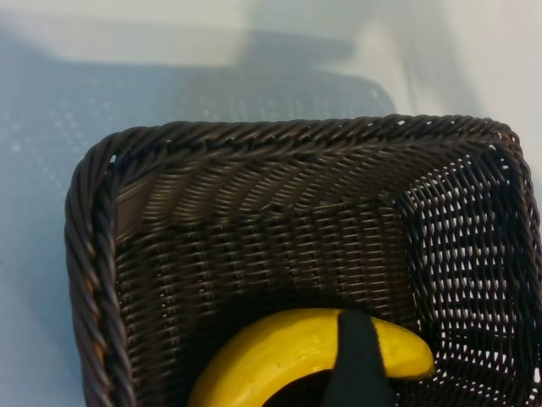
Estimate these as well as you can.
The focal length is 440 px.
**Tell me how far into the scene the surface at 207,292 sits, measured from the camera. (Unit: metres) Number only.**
0.201

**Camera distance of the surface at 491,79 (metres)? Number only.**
0.369

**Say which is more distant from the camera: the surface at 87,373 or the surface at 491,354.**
surface at 491,354

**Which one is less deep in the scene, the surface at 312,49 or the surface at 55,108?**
surface at 55,108

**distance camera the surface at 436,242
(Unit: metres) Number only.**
0.250

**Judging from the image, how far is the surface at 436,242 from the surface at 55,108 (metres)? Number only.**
0.203

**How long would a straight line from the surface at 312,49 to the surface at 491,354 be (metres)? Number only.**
0.193

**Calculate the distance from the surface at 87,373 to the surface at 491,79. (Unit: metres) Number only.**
0.366

